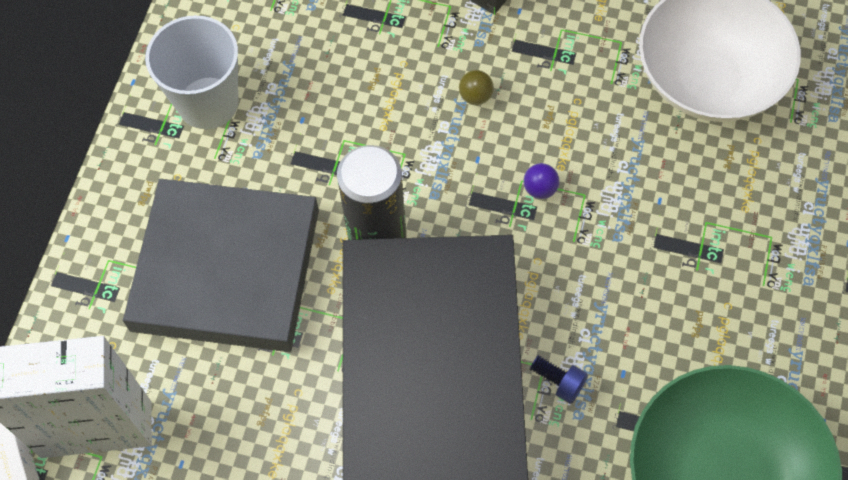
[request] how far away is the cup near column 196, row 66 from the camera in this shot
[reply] 1196 millimeters
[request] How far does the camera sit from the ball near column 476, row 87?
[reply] 1170 millimeters
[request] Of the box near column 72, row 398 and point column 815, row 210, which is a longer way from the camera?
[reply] point column 815, row 210
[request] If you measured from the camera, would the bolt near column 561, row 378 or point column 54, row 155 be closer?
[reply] the bolt near column 561, row 378
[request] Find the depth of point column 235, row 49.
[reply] 1128 millimeters
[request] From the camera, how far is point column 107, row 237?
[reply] 1148 millimeters
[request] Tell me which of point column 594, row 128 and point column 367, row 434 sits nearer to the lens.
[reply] point column 367, row 434
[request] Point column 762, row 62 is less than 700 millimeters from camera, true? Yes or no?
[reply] no
